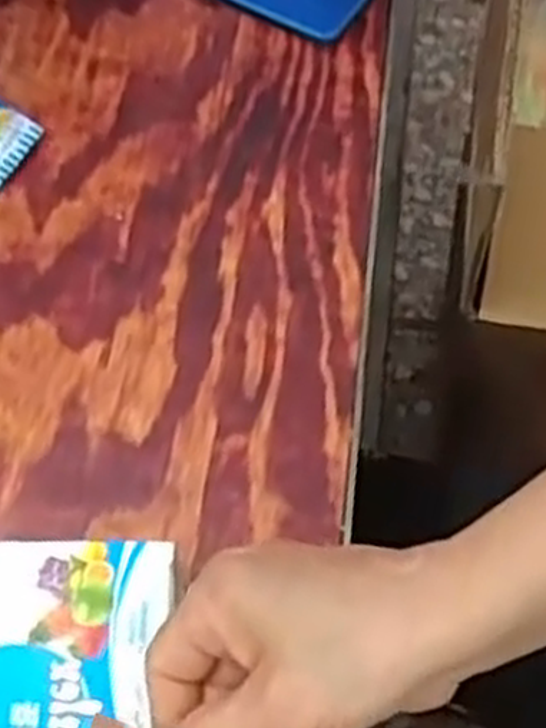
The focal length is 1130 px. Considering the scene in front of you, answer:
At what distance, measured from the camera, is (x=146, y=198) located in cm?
57.9

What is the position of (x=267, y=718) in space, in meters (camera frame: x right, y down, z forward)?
(-0.002, 0.110, 0.345)

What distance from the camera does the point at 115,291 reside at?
0.551 m

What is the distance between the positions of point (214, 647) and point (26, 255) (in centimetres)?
26.9

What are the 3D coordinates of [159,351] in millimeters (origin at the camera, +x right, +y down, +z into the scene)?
(-53, -5, 538)

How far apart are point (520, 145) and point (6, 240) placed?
316 mm

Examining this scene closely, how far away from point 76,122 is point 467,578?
36.7 cm

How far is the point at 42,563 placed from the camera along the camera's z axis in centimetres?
41.7

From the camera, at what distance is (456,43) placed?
1452mm

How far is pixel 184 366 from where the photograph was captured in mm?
535

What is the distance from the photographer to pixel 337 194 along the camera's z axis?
57.1 cm

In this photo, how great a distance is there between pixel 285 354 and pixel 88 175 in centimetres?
15.0

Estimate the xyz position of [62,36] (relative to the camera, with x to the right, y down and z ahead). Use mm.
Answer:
(-116, -180, 639)

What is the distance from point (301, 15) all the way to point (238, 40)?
0.128 feet

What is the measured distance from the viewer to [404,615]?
1.122 ft

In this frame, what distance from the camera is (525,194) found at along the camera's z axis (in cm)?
72.5

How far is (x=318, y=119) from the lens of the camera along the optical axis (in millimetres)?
595
